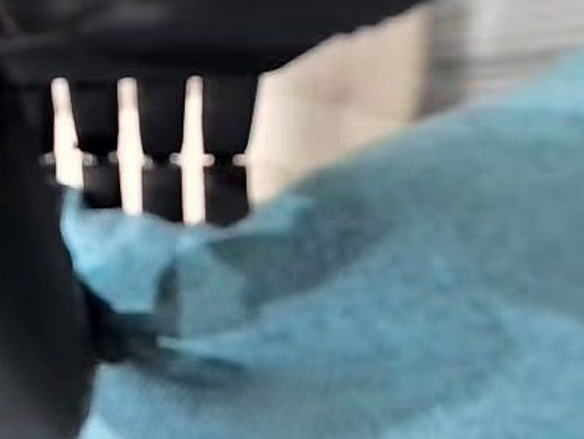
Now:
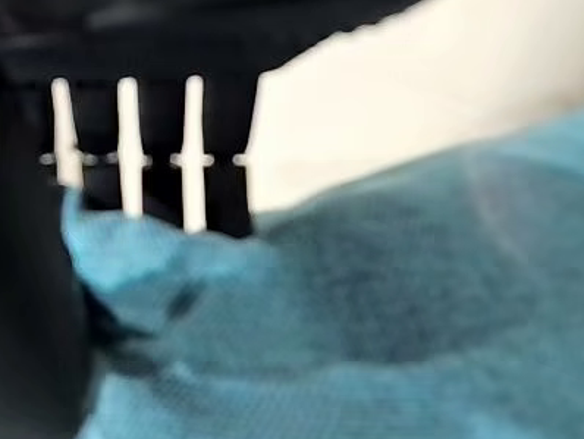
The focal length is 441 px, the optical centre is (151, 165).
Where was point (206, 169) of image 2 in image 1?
moved
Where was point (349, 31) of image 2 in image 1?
on the gripper
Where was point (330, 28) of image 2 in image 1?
on the gripper
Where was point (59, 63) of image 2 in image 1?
on the gripper
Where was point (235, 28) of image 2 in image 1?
on the gripper
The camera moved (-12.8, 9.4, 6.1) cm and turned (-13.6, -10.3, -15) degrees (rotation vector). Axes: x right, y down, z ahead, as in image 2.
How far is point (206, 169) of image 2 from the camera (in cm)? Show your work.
Match in image 1: it moved, so can't triangulate
Depth ≈ 14.6 cm
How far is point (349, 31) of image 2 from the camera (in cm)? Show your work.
Match in image 1: it moves with the camera, so can't triangulate
Depth ≈ 6.9 cm
